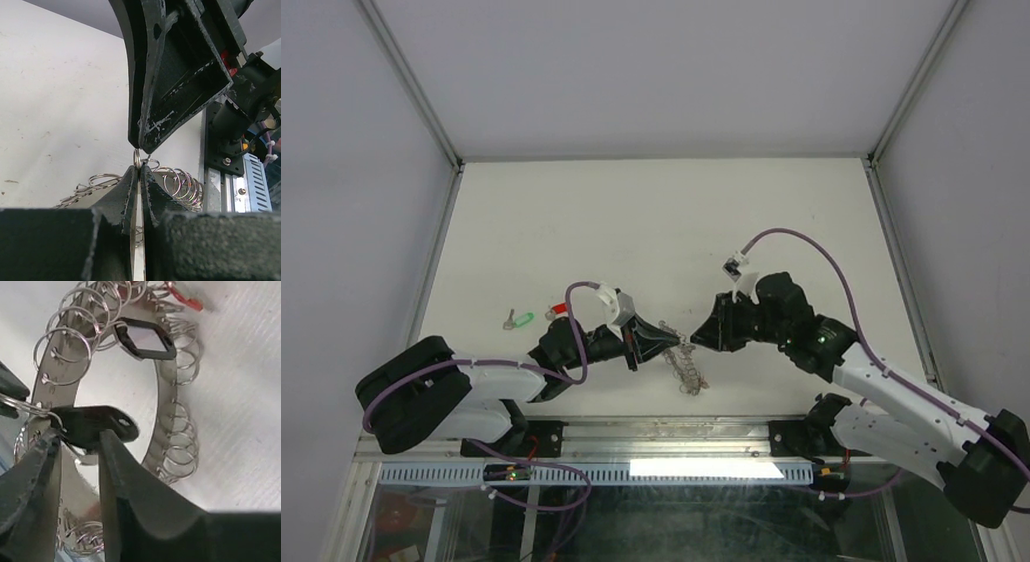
line length the black-headed key at (102,419) to the spot at pixel (40,476) (inches): 3
depth at the black-headed key at (102,419) (inches): 7
the spot at pixel (189,423) depth estimate (inches): 11
measured depth of the spot at pixel (232,466) (inches): 10
shallower of the spot at pixel (40,476) and the spot at pixel (113,423): spot at pixel (40,476)
the spot at pixel (197,427) depth estimate (inches): 11
